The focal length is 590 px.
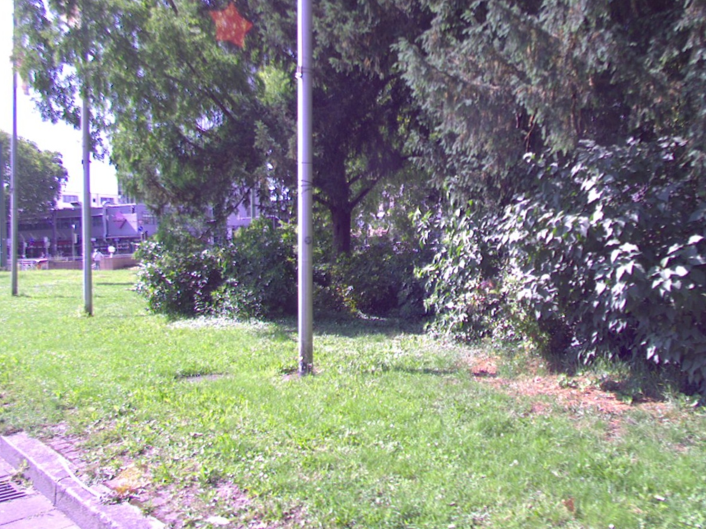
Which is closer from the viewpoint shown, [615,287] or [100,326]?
[615,287]

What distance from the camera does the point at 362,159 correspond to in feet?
37.4

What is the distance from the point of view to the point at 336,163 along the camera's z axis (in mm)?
11656

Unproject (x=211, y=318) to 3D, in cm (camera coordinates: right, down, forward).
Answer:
(-253, 95, 1135)

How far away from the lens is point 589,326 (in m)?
5.20

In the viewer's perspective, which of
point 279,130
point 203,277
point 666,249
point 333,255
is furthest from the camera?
point 333,255

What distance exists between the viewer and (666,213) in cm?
397

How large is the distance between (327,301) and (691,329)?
313 inches

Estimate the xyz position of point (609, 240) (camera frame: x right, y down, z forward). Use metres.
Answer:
(1.89, -0.17, 4.18)

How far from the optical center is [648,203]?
3.93m

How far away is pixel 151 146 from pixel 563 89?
958 centimetres

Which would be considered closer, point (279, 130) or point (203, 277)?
point (279, 130)

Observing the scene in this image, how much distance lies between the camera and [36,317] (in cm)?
1357

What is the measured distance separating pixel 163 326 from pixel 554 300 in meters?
7.88

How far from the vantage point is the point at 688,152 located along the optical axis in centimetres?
427

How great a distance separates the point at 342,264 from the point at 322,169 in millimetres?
4051

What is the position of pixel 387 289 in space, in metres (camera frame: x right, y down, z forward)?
(0.65, 0.45, 10.90)

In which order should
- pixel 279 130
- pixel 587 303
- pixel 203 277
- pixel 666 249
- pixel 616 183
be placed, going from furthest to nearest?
pixel 203 277 > pixel 279 130 > pixel 587 303 > pixel 616 183 > pixel 666 249

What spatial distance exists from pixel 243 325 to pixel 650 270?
7769mm

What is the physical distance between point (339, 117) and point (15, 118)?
12.6 meters

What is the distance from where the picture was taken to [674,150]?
421 centimetres

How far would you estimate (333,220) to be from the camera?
16464 millimetres

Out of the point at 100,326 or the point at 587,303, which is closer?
the point at 587,303
